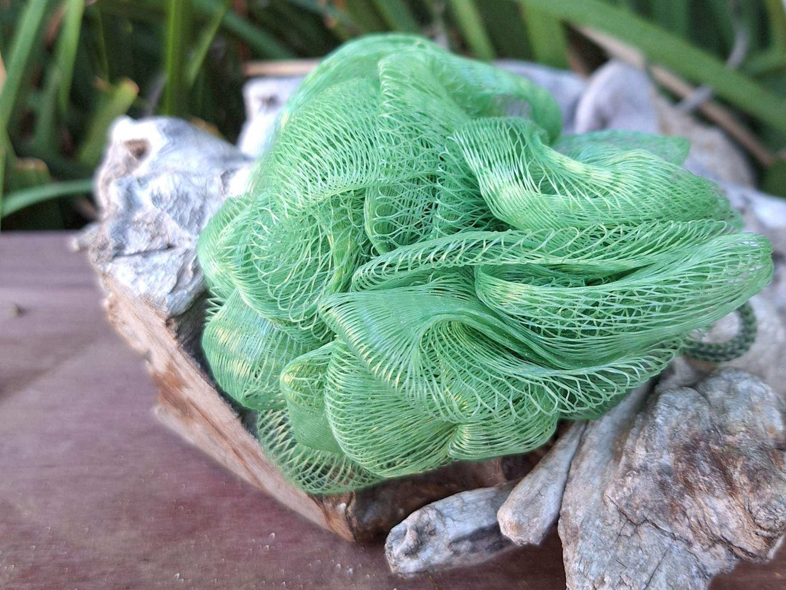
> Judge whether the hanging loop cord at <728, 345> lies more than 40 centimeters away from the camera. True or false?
false
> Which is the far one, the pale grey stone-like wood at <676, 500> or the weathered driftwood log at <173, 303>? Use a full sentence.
Of the pale grey stone-like wood at <676, 500> and the weathered driftwood log at <173, 303>, the more remote from the camera is the weathered driftwood log.
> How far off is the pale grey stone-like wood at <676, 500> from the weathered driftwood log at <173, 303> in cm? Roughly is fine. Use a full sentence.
The Euclidean distance from the weathered driftwood log at <173, 303> to the pale grey stone-like wood at <676, 500> measures 12 centimeters.
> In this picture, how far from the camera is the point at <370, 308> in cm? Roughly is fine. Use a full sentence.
The distance between the camera and the point at <370, 308> comes out to 20 centimeters.
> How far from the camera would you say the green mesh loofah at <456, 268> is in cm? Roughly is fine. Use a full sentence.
In this image, the depth of the green mesh loofah at <456, 268> is roughly 22 centimeters.
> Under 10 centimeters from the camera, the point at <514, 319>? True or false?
false
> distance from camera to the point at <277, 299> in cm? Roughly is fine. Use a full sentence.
The point at <277, 299> appears at a camera distance of 23 centimeters.
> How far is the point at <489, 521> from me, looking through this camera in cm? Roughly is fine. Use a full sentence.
The point at <489, 521> is at a depth of 23 centimeters.
